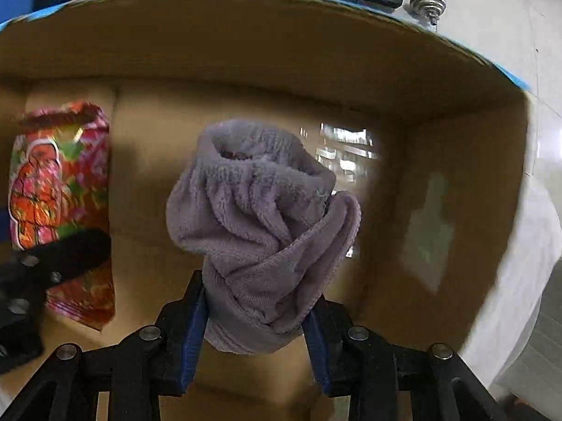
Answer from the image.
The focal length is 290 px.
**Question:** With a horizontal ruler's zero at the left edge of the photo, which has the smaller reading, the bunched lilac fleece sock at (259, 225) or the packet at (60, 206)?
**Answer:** the packet

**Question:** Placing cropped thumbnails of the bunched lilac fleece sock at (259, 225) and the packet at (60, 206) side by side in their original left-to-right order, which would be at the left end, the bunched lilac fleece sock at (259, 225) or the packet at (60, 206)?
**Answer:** the packet

